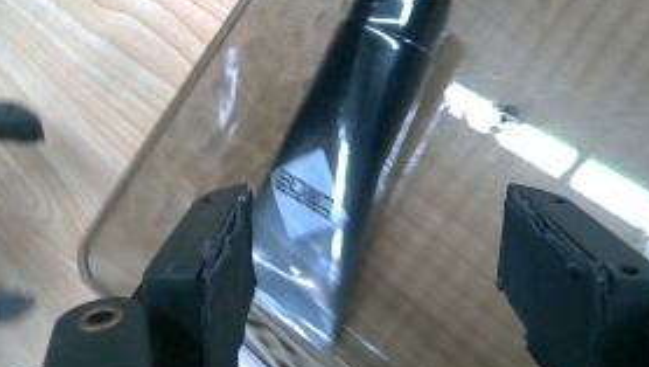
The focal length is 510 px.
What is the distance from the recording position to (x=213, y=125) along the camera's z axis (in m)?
0.187

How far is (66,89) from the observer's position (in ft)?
0.955

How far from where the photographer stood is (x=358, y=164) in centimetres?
19.1

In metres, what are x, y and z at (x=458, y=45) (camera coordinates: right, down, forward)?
(0.056, -0.058, 0.212)

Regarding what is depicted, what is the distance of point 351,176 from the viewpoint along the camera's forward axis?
191 mm

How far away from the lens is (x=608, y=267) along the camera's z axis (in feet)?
0.228

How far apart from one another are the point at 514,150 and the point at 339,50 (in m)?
0.079

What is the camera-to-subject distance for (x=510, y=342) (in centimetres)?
18.8

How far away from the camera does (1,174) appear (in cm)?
30.0

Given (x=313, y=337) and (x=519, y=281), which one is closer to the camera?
(x=519, y=281)

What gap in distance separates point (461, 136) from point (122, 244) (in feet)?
0.444

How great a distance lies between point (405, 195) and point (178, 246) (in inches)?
5.68

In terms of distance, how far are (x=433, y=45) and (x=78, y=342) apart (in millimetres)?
166

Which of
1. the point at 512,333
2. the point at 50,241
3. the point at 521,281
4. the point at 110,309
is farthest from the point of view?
the point at 50,241

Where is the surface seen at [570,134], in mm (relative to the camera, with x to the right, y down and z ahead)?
(94, -19, 192)

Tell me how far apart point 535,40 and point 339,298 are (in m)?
0.129

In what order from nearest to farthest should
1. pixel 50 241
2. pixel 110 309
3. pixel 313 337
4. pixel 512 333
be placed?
pixel 110 309
pixel 512 333
pixel 313 337
pixel 50 241

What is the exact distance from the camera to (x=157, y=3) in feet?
0.907

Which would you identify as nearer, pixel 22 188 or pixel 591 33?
pixel 591 33

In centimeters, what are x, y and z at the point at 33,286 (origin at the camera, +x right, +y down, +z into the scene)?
(-15.9, 5.6, 27.8)

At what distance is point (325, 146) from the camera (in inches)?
7.64

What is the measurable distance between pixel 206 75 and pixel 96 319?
0.114m

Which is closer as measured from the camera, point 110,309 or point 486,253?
point 110,309
